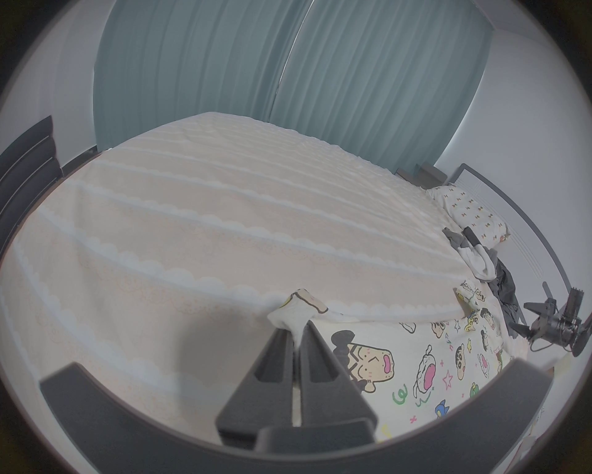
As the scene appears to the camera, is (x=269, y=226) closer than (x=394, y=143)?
Yes

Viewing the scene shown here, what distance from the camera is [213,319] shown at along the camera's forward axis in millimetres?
105

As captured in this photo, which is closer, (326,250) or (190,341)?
(190,341)

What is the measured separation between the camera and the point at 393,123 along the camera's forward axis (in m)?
1.010

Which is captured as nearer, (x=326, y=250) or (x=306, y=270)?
(x=306, y=270)

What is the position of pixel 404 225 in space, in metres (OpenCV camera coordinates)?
(0.280, -0.030, 0.361)

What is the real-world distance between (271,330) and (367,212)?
12.07 inches

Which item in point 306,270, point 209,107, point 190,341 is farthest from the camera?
point 209,107

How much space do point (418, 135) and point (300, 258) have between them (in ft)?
5.888

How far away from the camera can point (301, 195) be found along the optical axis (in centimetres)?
27.9

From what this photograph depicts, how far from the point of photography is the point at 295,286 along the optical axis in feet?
0.490

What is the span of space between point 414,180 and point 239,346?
182.8cm

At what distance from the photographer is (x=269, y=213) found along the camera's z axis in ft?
0.706

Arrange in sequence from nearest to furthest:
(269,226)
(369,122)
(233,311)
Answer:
(233,311) < (269,226) < (369,122)

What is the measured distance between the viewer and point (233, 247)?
0.157m

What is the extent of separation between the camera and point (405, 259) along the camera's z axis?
0.251m

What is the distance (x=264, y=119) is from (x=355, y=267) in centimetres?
119.3

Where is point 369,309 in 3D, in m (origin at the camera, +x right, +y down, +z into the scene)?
(0.082, 0.079, 0.156)

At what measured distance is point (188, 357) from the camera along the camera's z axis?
0.079m

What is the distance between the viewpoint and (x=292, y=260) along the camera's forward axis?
17.1 centimetres

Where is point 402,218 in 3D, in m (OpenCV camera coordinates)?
(0.298, -0.051, 0.391)

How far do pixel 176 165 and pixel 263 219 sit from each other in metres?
0.203

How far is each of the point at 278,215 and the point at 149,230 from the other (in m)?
0.159
